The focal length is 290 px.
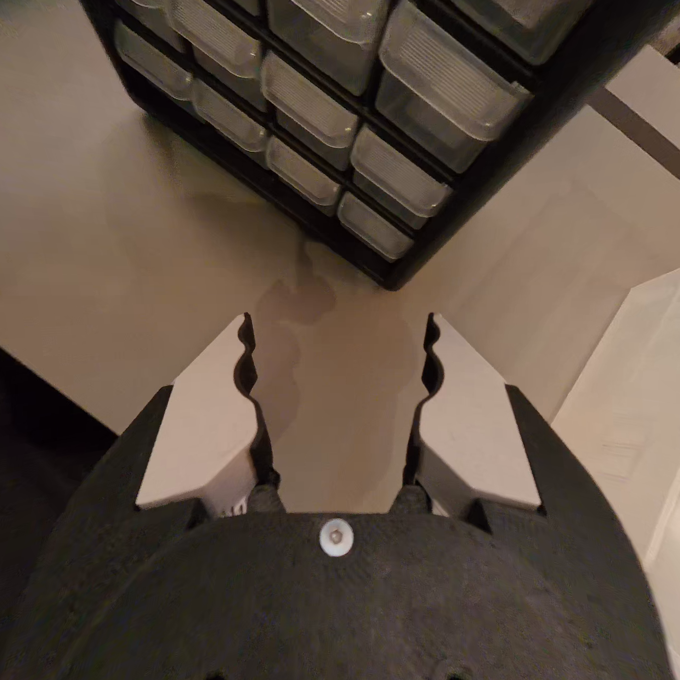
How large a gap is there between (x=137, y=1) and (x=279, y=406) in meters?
0.24

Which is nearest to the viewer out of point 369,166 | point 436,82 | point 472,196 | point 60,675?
point 60,675

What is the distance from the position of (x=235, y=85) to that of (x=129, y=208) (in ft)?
0.40

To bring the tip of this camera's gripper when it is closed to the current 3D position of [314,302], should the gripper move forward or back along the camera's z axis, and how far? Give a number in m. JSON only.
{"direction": "forward", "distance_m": 0.079}

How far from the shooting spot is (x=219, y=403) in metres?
0.08

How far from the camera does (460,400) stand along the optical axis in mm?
82

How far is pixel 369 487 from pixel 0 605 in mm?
225

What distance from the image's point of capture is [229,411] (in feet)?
0.26

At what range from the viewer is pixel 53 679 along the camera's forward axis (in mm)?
38

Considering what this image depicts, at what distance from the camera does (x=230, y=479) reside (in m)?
0.06

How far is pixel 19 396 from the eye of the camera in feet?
0.62

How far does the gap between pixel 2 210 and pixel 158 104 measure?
13.5cm

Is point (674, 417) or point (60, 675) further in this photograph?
point (674, 417)

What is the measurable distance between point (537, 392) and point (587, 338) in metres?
0.08

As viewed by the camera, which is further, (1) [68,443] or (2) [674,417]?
(1) [68,443]

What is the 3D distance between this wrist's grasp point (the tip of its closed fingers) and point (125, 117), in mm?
257

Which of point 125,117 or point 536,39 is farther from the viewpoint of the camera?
point 125,117

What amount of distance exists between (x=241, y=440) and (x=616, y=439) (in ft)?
0.78

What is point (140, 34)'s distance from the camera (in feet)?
0.59

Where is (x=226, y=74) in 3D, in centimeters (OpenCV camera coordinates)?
(-6.8, -16.0, 17.2)

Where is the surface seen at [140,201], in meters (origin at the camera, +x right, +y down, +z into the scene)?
(-0.156, -0.108, 0.223)

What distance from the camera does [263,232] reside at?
9.31 inches

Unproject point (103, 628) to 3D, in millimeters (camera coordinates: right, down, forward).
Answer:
(-33, 40, 40)

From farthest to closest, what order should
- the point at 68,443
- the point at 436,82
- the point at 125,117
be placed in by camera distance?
the point at 125,117 > the point at 68,443 > the point at 436,82

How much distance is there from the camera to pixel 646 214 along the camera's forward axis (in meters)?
0.32

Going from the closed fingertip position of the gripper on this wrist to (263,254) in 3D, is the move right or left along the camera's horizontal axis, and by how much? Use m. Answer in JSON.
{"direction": "left", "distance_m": 0.063}

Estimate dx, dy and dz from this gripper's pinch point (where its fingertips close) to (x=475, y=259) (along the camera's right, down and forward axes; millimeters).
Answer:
(128, -61, 117)
